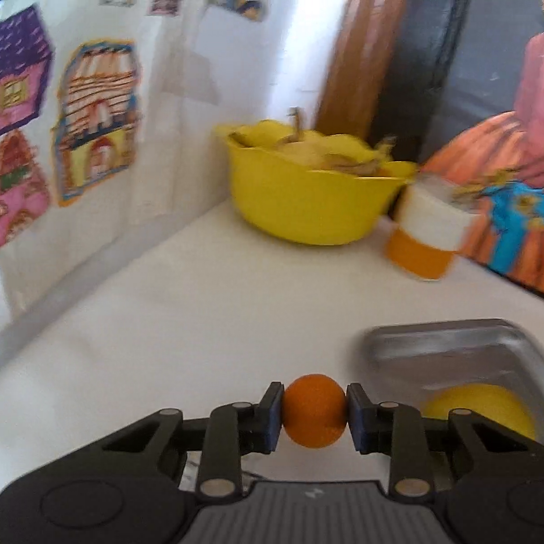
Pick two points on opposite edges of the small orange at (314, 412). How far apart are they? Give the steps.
Actual size ~ 3.3 cm
Opposite edges: (314, 374), (314, 448)
Size in pixels = 448 - 374 = 74 px
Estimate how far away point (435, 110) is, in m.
0.524
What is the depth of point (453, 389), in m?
0.183
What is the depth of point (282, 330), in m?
0.238
